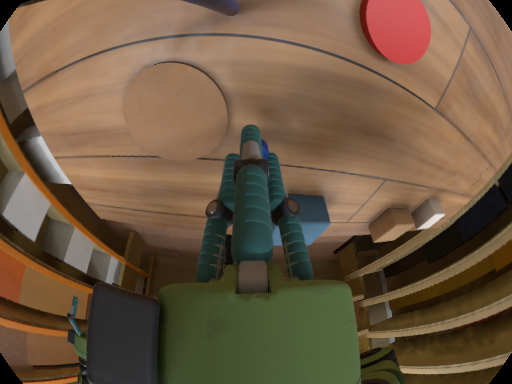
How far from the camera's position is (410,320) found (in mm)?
1225

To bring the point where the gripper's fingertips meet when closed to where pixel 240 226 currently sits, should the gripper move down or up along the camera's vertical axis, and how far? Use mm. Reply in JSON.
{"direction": "down", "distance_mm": 34}

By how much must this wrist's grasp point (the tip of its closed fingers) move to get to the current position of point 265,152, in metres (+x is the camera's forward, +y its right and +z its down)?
(-0.003, 0.010, -0.005)

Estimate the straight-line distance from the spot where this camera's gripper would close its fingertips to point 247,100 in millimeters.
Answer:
50

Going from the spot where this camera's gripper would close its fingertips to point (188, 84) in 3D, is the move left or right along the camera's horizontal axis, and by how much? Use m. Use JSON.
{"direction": "left", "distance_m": 0.047}

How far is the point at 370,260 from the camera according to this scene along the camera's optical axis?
10.997ft

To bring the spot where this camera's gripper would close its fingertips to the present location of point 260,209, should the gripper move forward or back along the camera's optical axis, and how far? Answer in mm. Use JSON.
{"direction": "back", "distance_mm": 69}

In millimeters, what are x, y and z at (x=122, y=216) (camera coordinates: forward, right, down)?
(278, -253, 46)

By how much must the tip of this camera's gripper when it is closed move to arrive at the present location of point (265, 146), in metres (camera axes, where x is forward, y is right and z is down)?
(-0.003, 0.010, -0.009)

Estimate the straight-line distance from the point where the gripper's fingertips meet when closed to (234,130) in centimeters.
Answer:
4.4

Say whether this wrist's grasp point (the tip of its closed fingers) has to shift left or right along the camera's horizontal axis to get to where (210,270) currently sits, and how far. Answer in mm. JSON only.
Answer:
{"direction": "left", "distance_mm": 21}

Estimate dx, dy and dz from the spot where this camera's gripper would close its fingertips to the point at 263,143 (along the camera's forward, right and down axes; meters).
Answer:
(-0.003, 0.009, -0.012)

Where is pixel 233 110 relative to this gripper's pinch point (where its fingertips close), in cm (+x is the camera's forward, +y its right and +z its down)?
(0.9, -1.5, -4.4)

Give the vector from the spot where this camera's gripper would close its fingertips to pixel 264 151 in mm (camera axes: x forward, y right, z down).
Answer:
(-3, 9, -6)

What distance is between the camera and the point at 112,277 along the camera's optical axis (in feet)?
5.174

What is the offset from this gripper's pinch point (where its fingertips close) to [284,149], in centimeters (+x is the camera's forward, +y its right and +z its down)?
(4.3, 3.1, -1.9)

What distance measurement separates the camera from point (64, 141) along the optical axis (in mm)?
135
